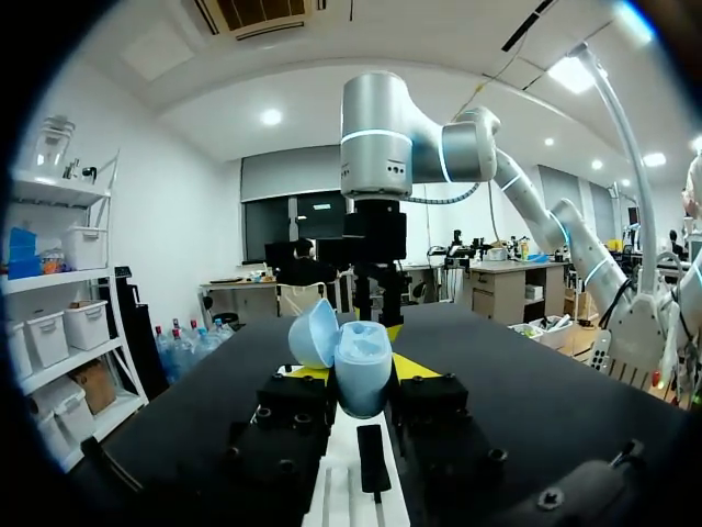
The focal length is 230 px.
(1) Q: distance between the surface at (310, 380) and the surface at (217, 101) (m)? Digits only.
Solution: 2.49
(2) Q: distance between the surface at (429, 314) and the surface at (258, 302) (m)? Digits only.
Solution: 2.45
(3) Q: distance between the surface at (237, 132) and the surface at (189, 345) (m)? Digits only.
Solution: 2.29
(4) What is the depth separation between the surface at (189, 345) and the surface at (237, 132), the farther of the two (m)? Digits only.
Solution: 0.81
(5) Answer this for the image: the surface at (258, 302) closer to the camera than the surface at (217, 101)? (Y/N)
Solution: N.
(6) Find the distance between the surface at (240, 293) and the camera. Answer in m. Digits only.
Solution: 2.58
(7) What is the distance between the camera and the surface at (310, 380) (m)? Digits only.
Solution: 0.08
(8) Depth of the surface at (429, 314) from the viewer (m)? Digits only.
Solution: 0.64
